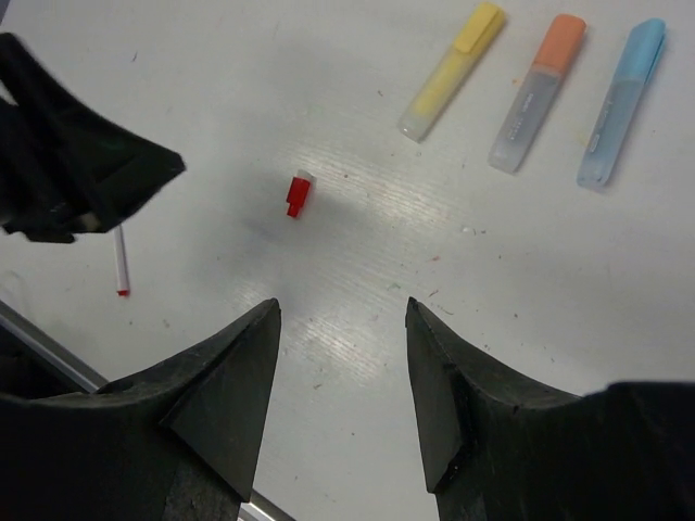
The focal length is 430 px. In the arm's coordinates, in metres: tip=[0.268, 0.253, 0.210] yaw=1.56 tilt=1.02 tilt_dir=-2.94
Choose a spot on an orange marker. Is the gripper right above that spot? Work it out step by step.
Orange marker: at (556, 54)
Spot straight below the gripper: (431, 307)
Gap right in the picture ~ 0.097 m
Gap up in the picture ~ 0.183 m
Picture right, in the arm's axes = (cos(yaw), sin(yaw)) = (cos(1.56), sin(1.56)) = (0.011, 1.000)
Picture up, in the arm's axes = (-sin(yaw), cos(yaw)) = (-1.000, 0.011)
Move = gap right * picture right + gap up * picture up = 0.097 * (0.011, 1.000) + 0.183 * (-1.000, 0.011) = (-0.182, 0.099) m
Goal = tip + move = (0.268, 0.253) + (-0.182, 0.099) = (0.086, 0.352) m
Distance to move = sqrt((-0.182)**2 + 0.099**2) = 0.207 m
Lined up (within 0.02 m)? 0.207 >= 0.02, so no
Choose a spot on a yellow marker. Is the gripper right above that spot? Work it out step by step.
Yellow marker: at (485, 22)
Spot straight below the gripper: (431, 307)
Gap right in the picture ~ 0.049 m
Gap up in the picture ~ 0.219 m
Picture right, in the arm's axes = (cos(yaw), sin(yaw)) = (cos(1.56), sin(1.56)) = (0.011, 1.000)
Picture up, in the arm's axes = (-sin(yaw), cos(yaw)) = (-1.000, 0.011)
Move = gap right * picture right + gap up * picture up = 0.049 * (0.011, 1.000) + 0.219 * (-1.000, 0.011) = (-0.218, 0.051) m
Goal = tip + move = (0.268, 0.253) + (-0.218, 0.051) = (0.050, 0.304) m
Distance to move = sqrt((-0.218)**2 + 0.051**2) = 0.224 m
Lined up (within 0.02 m)? 0.224 >= 0.02, so no
